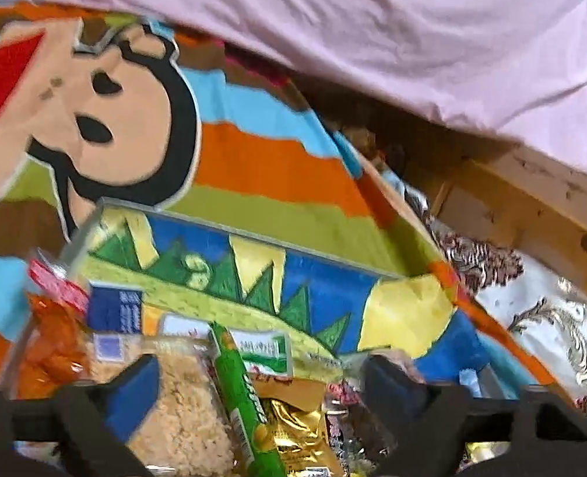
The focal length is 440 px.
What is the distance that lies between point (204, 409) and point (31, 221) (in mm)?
204

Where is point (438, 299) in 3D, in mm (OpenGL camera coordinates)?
(149, -61, -425)

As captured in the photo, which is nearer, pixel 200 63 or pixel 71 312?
pixel 71 312

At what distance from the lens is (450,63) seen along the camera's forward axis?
0.63 metres

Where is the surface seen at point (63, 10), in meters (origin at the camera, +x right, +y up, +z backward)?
(-0.309, 0.321, -0.475)

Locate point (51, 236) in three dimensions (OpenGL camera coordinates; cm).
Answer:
(-18.9, 0.3, -30.2)

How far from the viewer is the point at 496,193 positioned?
661 millimetres

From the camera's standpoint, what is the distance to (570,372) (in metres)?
0.37

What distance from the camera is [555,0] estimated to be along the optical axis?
23.65 inches

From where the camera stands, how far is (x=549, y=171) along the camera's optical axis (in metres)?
0.60

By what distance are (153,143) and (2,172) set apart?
170 millimetres

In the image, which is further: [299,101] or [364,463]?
[299,101]

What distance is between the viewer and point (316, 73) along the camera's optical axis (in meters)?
0.62

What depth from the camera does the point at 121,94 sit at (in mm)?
439

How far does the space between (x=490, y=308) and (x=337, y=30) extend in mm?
445

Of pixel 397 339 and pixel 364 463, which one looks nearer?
pixel 364 463

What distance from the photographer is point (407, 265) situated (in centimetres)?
48.6

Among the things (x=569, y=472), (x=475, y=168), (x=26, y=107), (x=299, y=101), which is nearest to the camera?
(x=569, y=472)

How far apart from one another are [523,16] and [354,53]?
1.082ft

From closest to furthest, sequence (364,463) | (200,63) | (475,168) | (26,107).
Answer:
1. (364,463)
2. (26,107)
3. (200,63)
4. (475,168)

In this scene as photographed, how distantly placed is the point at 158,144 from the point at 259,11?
0.28m

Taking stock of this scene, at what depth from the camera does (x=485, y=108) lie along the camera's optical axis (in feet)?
2.13

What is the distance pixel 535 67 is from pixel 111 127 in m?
0.68
